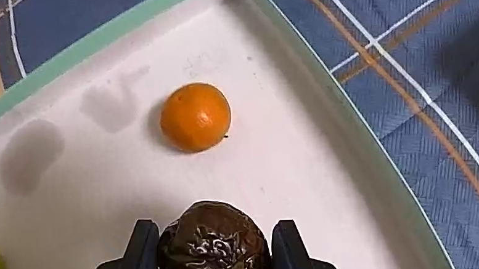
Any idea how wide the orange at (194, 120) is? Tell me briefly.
About 0.034 metres, judging by the image.
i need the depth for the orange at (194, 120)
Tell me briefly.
About 0.175 metres.
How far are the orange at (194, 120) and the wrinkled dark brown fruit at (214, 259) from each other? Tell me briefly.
The distance is about 0.084 metres.
